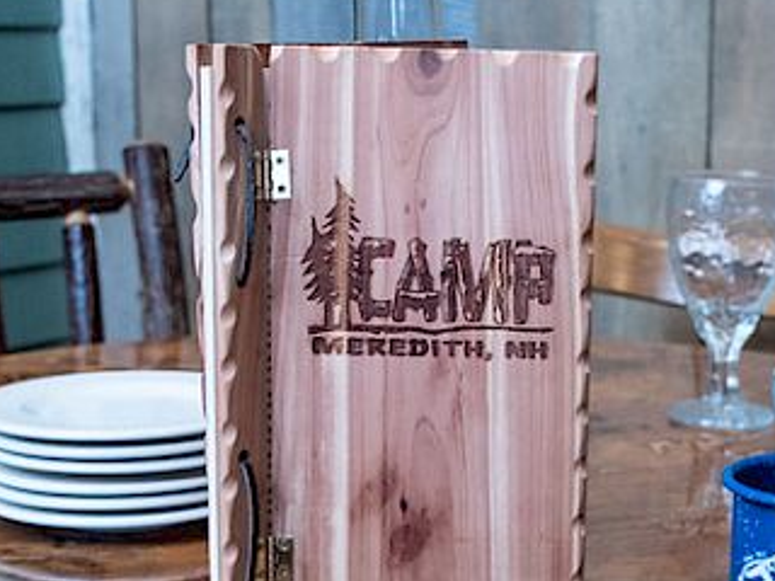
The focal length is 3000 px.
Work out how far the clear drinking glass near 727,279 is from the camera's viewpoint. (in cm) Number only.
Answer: 190.8
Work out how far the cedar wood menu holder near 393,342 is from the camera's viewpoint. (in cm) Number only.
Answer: 127.7
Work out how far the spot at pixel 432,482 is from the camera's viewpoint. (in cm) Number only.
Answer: 129.9
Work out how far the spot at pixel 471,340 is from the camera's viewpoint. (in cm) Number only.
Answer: 128.1
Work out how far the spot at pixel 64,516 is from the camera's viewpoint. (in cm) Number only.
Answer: 154.8
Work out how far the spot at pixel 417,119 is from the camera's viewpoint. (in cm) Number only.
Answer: 125.5
